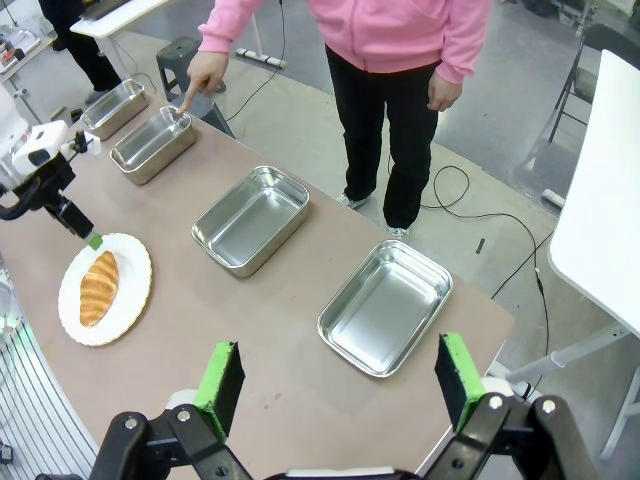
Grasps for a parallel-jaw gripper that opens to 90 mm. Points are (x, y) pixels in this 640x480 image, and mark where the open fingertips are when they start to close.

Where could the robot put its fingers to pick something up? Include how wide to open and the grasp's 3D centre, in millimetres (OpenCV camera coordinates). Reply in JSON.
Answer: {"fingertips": [[357, 257], [381, 273]], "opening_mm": 45, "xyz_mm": [74, 28, 547]}

